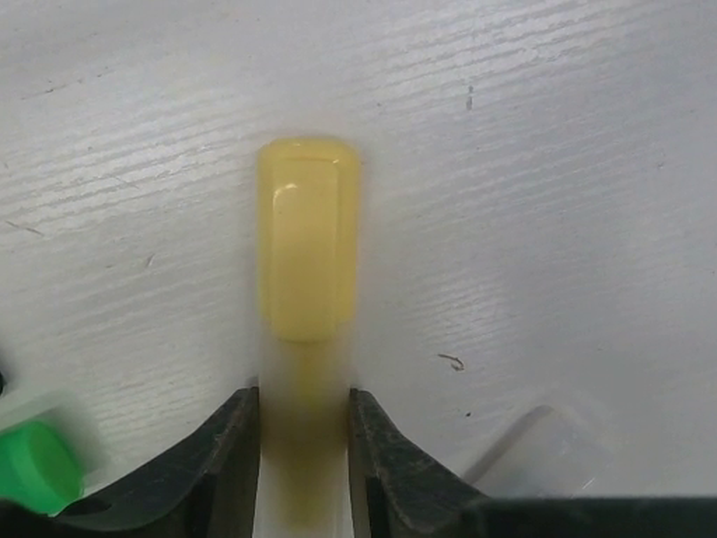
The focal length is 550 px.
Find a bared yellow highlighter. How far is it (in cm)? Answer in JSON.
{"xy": [308, 177], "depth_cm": 11.8}
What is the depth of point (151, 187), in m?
0.131
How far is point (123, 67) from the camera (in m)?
0.122
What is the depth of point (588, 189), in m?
0.133
